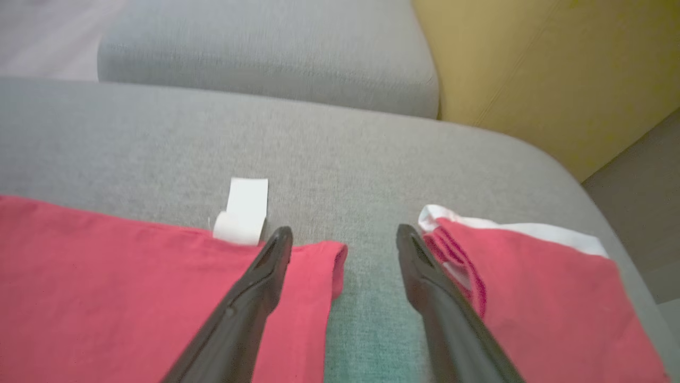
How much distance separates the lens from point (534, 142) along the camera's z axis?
1.337 ft

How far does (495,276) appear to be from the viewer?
0.374 feet

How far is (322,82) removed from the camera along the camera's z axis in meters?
0.381

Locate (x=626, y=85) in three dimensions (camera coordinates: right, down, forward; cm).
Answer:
(37.7, -16.7, 32.2)

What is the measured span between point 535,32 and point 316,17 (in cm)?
30.1

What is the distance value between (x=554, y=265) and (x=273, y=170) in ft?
0.616

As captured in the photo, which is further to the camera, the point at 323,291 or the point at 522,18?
the point at 522,18

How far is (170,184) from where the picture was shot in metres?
0.171

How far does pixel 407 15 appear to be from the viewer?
48.4 cm

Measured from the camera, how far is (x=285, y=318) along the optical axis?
4.93 inches

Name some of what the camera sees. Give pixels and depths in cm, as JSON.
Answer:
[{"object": "white strip", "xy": [245, 210], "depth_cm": 16.7}]

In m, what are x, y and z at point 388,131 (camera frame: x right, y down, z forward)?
(0.046, -0.079, 0.252)

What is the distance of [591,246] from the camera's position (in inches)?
6.68

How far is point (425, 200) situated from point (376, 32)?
1.160ft

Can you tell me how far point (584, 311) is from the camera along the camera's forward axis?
14.0 cm

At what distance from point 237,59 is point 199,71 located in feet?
0.186

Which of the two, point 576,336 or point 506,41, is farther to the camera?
point 506,41

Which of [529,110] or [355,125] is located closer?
[355,125]
